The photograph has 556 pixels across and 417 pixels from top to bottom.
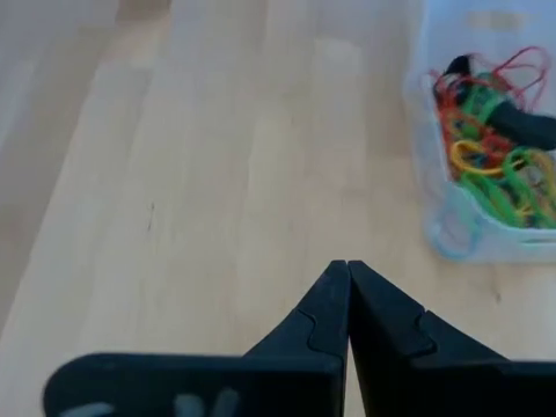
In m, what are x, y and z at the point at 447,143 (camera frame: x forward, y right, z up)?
(0.281, 0.130, 0.050)

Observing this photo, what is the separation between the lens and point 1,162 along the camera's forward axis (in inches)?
11.39

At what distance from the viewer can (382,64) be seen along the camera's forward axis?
0.348 meters

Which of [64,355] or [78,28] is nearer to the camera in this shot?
[64,355]

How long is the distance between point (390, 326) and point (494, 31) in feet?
1.393

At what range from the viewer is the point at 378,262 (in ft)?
0.869

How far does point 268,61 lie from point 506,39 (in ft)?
0.820

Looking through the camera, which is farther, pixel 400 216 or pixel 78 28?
pixel 78 28

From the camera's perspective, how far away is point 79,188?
0.927 feet

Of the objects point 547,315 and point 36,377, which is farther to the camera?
point 547,315

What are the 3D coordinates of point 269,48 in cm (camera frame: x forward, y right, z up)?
(35.1, -0.8, 14.9)

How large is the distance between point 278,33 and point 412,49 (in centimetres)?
13.2

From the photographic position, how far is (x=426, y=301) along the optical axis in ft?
0.831

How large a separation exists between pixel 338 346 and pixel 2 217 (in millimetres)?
292

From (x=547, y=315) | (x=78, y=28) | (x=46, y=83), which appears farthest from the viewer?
(x=78, y=28)

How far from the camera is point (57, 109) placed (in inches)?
12.28

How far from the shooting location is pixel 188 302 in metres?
0.249

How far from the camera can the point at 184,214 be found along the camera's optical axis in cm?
27.6

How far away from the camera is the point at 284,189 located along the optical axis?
0.288 metres

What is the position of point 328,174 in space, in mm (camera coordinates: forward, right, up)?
(295, 40, 27)

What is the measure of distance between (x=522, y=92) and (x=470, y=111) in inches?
3.87

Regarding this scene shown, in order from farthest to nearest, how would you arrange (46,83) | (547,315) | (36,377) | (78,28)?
(78,28) → (46,83) → (547,315) → (36,377)

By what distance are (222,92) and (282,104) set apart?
52 mm
